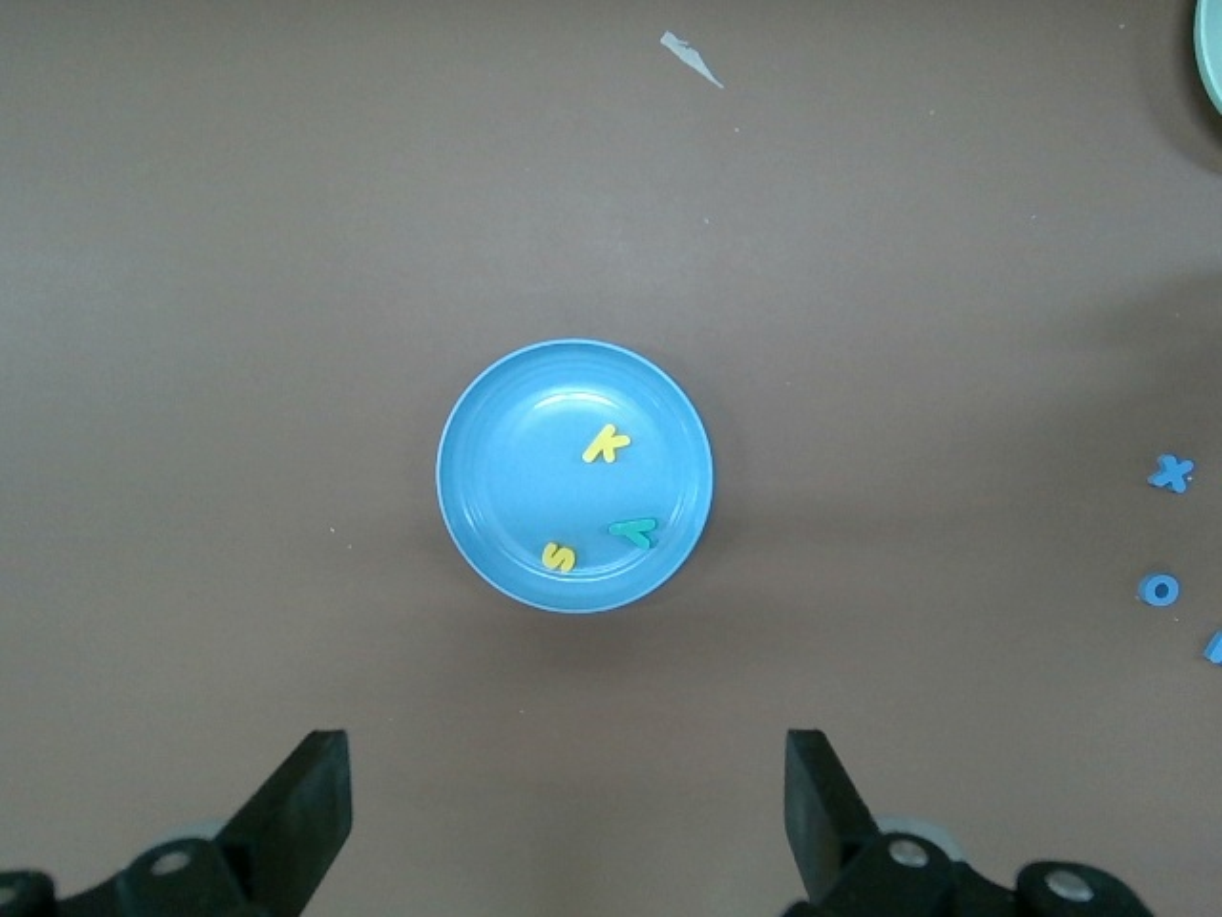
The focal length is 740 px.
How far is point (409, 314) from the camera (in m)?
0.539
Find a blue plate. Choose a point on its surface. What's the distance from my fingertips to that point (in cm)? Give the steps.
Where the fingertips would meet: at (570, 746), depth ≈ 16.4 cm
Blue plate: at (575, 457), depth ≈ 54.4 cm
Forward = object depth - fingertip depth = 54.4 - 16.4 = 38.0 cm
Right of the fingertips ≈ -2.0 cm
Down from the fingertips ≈ -6.9 cm
Total distance = √(forward² + right² + down²) = √(38.0² + (-2.0)² + (-6.9)²) = 38.7 cm
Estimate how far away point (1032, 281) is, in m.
0.524
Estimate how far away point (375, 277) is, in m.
0.535
